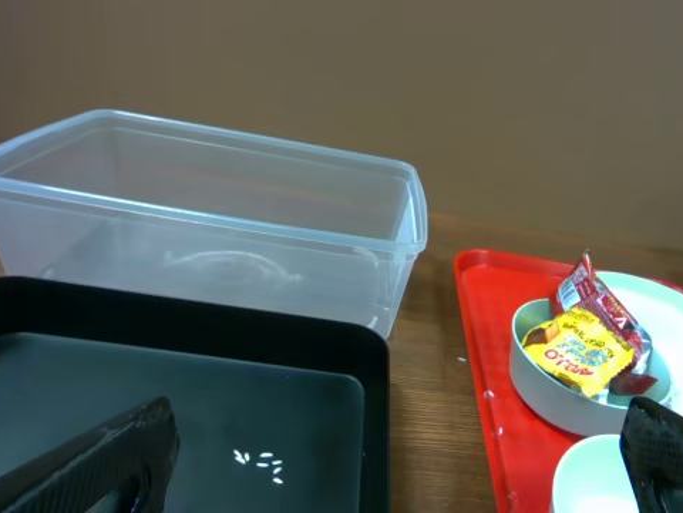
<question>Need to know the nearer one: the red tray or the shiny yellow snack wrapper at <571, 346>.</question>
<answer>shiny yellow snack wrapper</answer>
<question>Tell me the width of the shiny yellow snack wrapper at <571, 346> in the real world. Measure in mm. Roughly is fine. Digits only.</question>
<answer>60</answer>
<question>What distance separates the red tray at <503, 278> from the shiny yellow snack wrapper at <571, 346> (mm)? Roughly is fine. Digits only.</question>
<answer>193</answer>
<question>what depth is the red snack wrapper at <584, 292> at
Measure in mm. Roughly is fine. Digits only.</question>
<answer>366</answer>
